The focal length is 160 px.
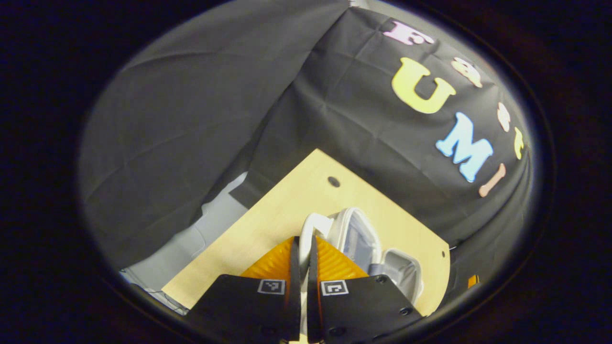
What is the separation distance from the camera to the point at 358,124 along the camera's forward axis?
0.835 m

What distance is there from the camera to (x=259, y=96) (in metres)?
0.730

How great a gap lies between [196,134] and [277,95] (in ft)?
1.923

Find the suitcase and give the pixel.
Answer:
(363,239)

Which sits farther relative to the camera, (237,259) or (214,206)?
(214,206)

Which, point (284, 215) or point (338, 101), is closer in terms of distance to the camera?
point (284, 215)

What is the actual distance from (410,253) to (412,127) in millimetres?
769

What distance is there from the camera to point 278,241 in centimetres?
34.5

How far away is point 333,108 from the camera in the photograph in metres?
0.853

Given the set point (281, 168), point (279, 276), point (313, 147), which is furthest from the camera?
point (281, 168)

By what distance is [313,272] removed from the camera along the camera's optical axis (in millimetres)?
80

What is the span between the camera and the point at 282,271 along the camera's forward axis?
79 millimetres

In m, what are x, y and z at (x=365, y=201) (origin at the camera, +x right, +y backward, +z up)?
(0.265, -0.636, -0.127)

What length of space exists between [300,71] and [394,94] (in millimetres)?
628

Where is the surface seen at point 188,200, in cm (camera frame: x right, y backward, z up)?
(-71.5, -72.2, -17.1)

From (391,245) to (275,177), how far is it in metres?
1.069

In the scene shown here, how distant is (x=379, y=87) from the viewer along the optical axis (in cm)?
66.1

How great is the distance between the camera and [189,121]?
445 mm
